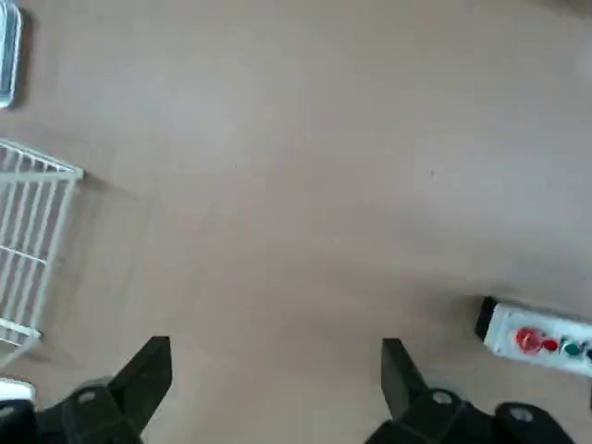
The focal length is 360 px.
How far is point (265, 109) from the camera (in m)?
0.549
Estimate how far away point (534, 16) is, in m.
0.519
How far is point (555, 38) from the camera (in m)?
0.523
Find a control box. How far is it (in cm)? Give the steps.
Position in the image: (519, 332)
Edges: (530, 362), (543, 311)
Span in the image = √((543 − 530)² + (362 − 311)²) = 53 px
Actual span ≈ 8.1 cm
Distance = focal length × actual span ÷ span in the image = 360 × 8.1 ÷ 53 = 55.0 cm
